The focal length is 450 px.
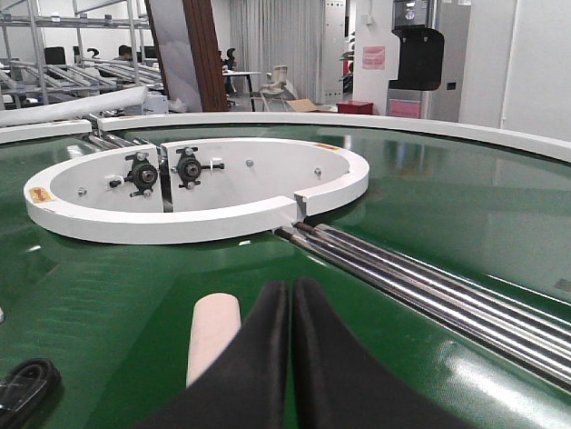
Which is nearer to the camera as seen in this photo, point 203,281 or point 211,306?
point 211,306

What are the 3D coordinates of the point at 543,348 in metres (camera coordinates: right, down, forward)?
(0.232, 0.120, 0.410)

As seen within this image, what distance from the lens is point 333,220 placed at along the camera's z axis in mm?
723

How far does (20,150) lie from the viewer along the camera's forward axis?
123.4cm

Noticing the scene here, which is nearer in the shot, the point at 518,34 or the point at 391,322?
the point at 391,322

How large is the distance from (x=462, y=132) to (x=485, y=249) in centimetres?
83.4

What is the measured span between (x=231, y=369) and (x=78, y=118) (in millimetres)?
1996

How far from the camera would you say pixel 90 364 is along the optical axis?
0.398 meters

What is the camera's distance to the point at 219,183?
1.161m

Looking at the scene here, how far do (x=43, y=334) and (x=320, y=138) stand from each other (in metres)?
1.076

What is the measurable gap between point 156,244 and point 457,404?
42.1cm

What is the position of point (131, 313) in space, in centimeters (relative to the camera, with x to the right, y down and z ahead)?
(-15.9, 10.2, 47.1)

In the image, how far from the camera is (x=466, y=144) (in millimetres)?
1254

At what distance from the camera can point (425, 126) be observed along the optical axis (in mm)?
1437

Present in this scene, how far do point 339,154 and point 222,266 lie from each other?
50.4 centimetres

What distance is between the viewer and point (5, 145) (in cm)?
128.3

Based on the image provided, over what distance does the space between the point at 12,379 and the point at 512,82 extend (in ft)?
11.606

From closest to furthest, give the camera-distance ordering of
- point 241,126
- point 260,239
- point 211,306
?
point 211,306 → point 260,239 → point 241,126

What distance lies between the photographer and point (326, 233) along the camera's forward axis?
2.192 ft

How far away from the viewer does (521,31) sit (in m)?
3.057

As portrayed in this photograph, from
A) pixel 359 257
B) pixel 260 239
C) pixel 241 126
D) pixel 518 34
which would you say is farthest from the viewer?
pixel 518 34

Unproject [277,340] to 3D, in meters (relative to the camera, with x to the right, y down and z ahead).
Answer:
(-0.002, 0.024, 0.088)

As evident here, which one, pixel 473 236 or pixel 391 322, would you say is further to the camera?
pixel 473 236
